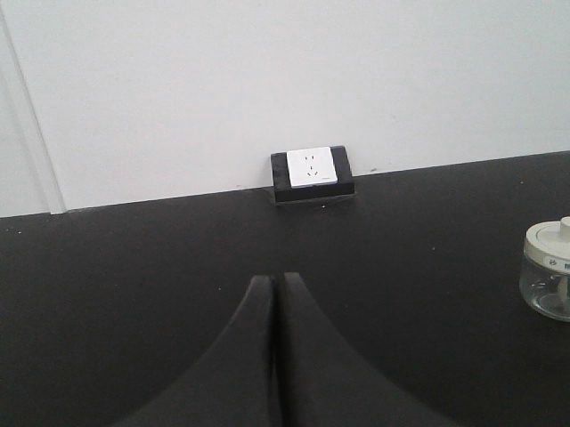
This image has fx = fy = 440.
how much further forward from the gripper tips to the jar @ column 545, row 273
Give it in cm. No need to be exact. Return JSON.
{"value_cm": 26}
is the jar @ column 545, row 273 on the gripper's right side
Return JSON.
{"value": true}
